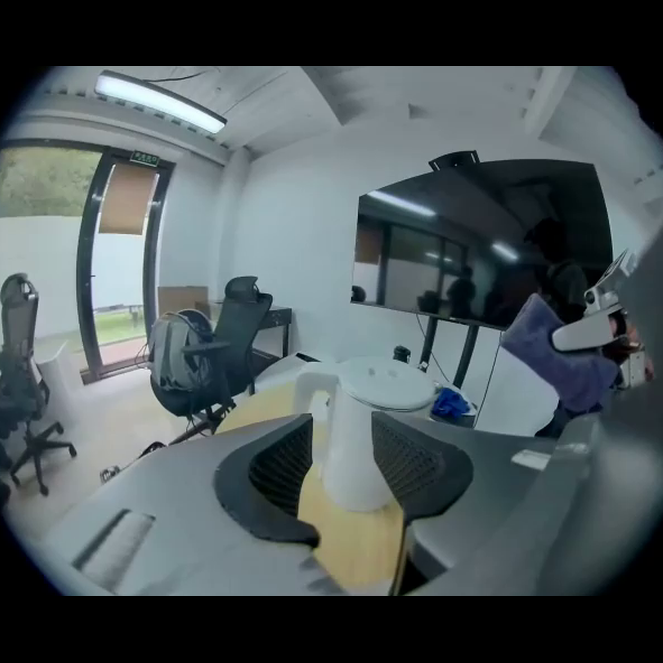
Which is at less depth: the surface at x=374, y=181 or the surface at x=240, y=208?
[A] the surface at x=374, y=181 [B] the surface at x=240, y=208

A

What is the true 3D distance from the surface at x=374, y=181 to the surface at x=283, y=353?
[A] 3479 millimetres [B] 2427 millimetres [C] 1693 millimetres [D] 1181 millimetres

C

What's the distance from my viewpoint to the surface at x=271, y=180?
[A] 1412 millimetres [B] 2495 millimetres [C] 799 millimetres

A

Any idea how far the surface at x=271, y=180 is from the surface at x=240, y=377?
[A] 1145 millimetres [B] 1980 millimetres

B

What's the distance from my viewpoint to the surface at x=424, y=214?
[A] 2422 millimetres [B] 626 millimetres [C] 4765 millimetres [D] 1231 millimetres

B

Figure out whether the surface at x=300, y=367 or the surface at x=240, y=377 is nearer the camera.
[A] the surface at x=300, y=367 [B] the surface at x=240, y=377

B

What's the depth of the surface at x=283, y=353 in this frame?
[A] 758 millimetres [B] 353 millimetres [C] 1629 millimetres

C

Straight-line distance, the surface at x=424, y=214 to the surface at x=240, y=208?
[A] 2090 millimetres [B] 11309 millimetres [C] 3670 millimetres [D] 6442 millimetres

A

